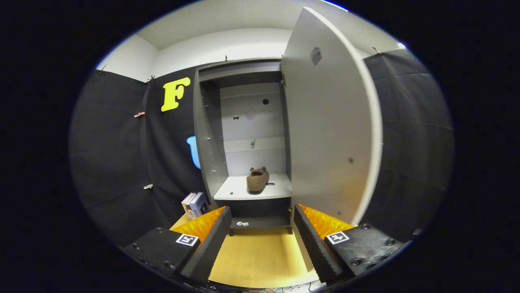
Pick the farther one: the spot at (218,58) or the shoe cabinet @ (210,134). Answer in a sentence.
=> The spot at (218,58), it's more distant.
Pick the farther one: the brown shoe @ (258,179) or the spot at (175,100). Answer in a sentence.
=> The spot at (175,100), it's more distant.
Pick the farther one: the spot at (210,230) or the spot at (213,138). Answer in a sentence.
=> The spot at (213,138), it's more distant.
Pick the farther one: the shelf @ (231,191) or the spot at (343,236). Answer in a sentence.
=> The shelf @ (231,191), it's more distant.
How far is the spot at (208,106) from me, looking through this camera? Tell me briefly.
=> Depth: 54.3 cm.
Is the spot at (188,215) in excess of 24 cm from the lens? True or false?
=> true
I need the actual distance from the shoe cabinet @ (210,134) to the shelf @ (231,191), not the on-screen one. Answer in a sentence.
=> I get 30.1 cm.
